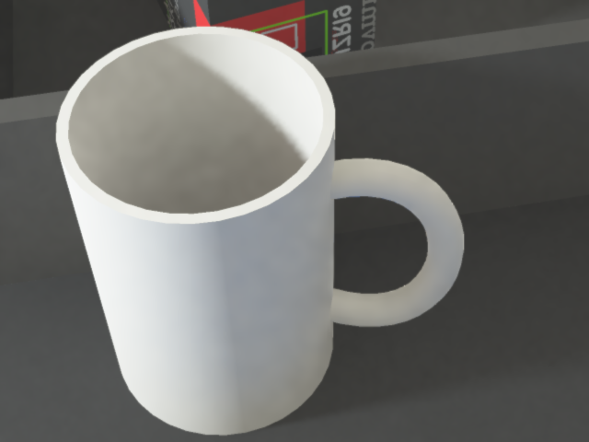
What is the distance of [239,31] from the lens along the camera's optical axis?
0.933ft

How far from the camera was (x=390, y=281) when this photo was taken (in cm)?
35.5

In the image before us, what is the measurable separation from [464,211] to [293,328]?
10.8 centimetres

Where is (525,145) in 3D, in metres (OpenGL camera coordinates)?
(0.078, 0.026, -0.351)

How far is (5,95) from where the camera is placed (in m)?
0.395

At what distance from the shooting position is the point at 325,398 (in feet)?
1.071

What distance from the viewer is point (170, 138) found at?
12.27 inches

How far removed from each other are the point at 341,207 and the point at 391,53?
2.50 inches

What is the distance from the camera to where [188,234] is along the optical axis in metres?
0.244

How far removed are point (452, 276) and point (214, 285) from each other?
0.238 feet

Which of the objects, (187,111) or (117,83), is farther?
(187,111)

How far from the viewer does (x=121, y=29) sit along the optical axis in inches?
17.30

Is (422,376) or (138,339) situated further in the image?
(422,376)

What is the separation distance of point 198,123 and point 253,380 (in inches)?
3.07

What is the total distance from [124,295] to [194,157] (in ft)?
0.206

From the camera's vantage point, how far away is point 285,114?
296mm

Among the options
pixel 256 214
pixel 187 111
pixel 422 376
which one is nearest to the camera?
pixel 256 214

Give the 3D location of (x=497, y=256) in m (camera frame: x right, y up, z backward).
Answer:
(0.071, -0.012, -0.361)

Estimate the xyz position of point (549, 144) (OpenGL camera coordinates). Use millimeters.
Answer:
(87, 26, -353)

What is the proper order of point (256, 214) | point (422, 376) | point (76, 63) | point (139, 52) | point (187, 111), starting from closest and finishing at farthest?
point (256, 214) < point (139, 52) < point (187, 111) < point (422, 376) < point (76, 63)

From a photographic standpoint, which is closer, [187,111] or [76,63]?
[187,111]

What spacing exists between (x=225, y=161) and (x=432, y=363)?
9.3 cm

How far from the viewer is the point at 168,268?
255mm
